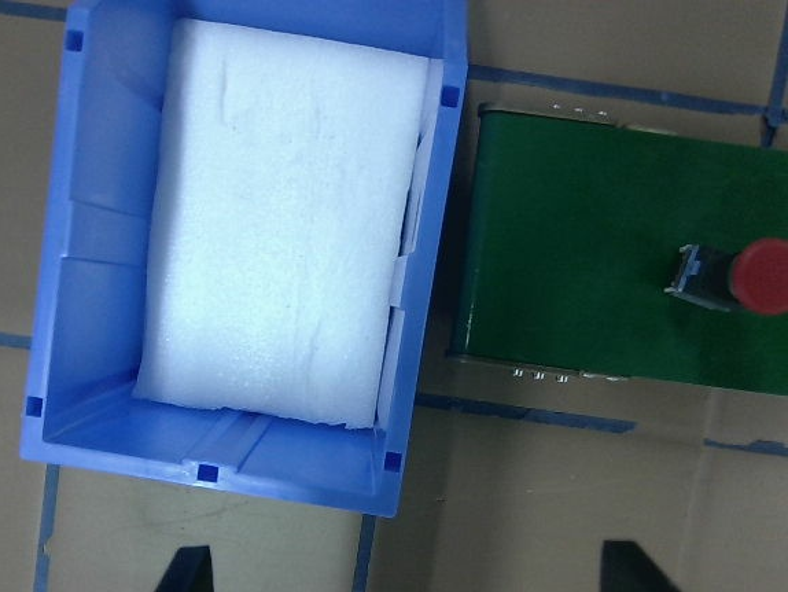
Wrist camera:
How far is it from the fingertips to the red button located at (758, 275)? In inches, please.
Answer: 10.3 in
